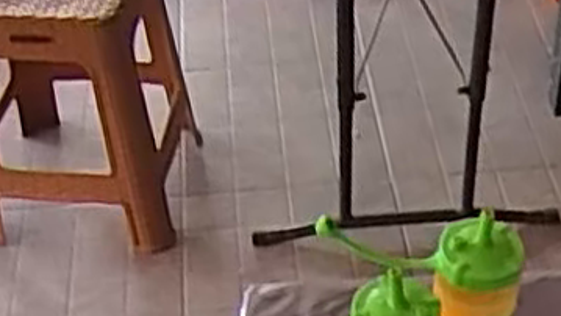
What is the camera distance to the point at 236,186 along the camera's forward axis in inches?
84.50

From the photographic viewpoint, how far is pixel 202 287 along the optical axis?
1.86 m

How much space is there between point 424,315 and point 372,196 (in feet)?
4.46

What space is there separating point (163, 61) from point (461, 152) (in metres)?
0.58

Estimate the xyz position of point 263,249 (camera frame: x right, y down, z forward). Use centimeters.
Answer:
(-3.0, 16.0, 192.5)

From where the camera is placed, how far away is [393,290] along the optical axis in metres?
0.73

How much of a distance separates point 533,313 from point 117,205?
1.21 m

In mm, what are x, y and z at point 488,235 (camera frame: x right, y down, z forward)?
(144, 54, 764)

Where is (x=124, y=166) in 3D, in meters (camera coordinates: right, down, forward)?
(-0.263, 0.015, 1.853)

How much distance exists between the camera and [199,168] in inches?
84.06

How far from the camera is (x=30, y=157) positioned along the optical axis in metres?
2.13

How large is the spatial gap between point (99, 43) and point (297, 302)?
842 mm

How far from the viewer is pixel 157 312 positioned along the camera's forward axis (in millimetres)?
1849

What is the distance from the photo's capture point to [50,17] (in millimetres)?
1651

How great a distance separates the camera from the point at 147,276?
1921 mm

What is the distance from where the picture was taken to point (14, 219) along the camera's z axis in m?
2.04

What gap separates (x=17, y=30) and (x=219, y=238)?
0.53 m
